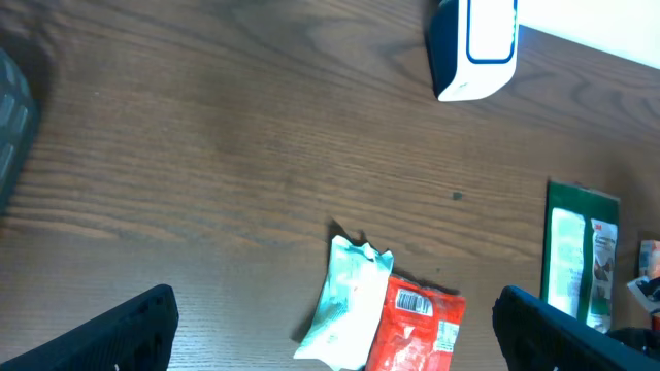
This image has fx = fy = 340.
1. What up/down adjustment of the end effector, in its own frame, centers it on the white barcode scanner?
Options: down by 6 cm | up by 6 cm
up by 6 cm
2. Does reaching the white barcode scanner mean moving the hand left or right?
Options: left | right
right
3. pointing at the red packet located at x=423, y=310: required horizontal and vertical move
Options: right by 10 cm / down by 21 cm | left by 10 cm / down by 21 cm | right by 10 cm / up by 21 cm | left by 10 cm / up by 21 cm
right by 10 cm / down by 21 cm
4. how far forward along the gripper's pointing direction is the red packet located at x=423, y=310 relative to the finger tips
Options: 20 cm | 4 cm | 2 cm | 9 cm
20 cm
